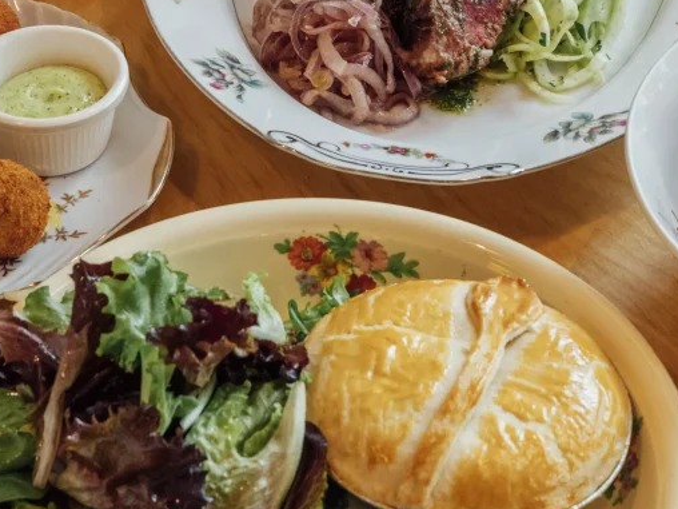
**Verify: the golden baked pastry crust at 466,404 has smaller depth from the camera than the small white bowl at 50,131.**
yes

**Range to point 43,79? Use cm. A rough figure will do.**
71 cm

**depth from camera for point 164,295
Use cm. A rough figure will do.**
55 cm

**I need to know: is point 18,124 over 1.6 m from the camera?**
no

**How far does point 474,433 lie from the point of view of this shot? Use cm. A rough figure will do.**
55 cm

